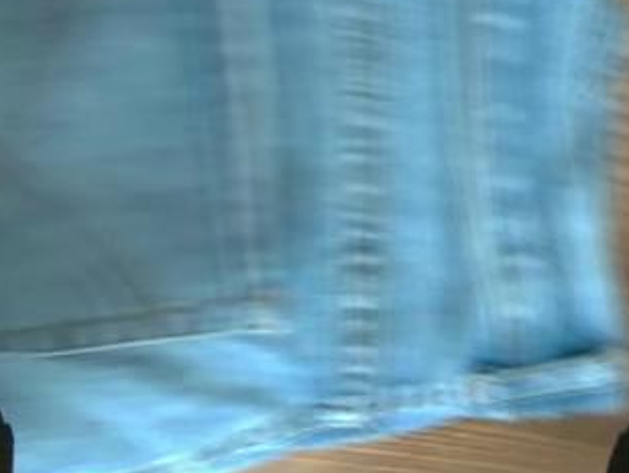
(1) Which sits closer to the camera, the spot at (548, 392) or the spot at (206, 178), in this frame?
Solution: spot at (206, 178)
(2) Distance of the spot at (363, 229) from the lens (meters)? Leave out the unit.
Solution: 0.27
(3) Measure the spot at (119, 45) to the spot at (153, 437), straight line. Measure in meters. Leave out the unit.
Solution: 0.16
